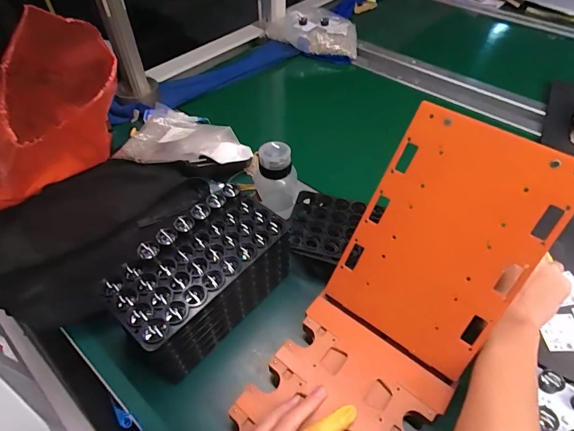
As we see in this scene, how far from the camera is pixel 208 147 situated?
0.60 m

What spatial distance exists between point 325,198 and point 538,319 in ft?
0.93

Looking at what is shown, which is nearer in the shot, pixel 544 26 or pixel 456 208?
pixel 456 208

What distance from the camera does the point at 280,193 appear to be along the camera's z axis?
22.68 inches

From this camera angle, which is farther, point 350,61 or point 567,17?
point 567,17

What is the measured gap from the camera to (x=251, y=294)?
0.43m

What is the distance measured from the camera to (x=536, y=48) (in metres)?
1.08

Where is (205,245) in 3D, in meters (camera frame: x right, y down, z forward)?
(-0.090, 0.033, 0.397)

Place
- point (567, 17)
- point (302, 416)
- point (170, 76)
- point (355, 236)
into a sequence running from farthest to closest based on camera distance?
point (567, 17)
point (170, 76)
point (355, 236)
point (302, 416)

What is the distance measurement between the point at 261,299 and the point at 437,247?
222mm

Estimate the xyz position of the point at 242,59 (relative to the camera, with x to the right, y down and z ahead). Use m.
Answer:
(-0.110, -0.388, 0.896)

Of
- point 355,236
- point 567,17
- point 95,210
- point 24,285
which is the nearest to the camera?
point 355,236

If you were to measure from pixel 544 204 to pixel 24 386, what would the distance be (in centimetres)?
65.9

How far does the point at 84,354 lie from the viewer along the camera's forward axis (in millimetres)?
426

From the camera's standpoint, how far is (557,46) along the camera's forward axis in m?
1.05

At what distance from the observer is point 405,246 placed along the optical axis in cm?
37.4

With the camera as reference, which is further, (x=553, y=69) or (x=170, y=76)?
(x=553, y=69)

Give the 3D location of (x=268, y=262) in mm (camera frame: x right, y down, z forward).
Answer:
(-22, 55, 422)

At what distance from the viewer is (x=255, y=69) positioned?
2.735 feet

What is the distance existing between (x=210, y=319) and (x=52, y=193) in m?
0.33

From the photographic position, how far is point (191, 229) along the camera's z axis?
0.40 m

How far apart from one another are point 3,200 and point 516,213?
619mm

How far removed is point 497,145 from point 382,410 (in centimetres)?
27.7
